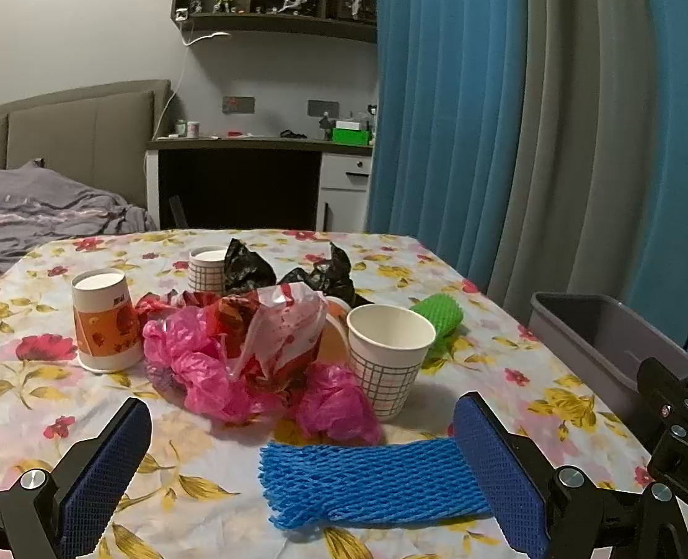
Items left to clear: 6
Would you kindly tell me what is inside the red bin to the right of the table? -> The bin to the right of the table is actually grey, and its contents can't be seen clearly.
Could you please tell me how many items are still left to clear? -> 6 items
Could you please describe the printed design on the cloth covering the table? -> Red and yellow flowers with leaves
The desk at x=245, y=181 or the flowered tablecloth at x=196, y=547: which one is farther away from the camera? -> desk
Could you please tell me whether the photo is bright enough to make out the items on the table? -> Yes, bright enough
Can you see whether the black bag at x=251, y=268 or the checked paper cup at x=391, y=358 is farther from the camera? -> black bag
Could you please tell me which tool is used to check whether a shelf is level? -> A spirit level
